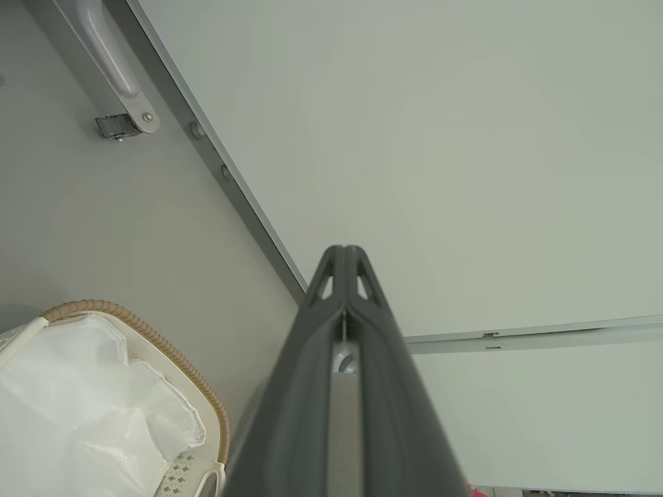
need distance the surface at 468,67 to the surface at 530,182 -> around 226 mm
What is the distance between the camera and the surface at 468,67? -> around 476 mm
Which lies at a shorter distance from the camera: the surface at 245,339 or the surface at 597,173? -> the surface at 597,173
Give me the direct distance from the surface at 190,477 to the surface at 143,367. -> around 160 mm
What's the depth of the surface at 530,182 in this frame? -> around 566 mm
